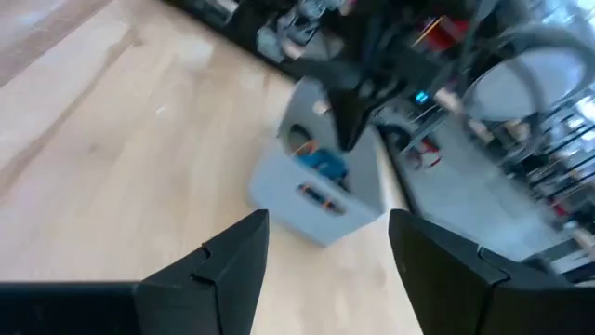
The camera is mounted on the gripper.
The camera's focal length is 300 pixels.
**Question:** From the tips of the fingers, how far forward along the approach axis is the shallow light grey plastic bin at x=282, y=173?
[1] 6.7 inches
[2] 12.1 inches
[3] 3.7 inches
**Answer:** 1

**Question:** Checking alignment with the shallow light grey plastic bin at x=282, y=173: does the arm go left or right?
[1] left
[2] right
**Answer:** 1

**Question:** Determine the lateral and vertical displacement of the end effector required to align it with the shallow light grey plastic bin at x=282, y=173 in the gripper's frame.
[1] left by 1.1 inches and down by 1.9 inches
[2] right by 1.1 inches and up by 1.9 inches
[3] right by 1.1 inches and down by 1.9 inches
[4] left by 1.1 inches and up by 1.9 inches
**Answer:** 1

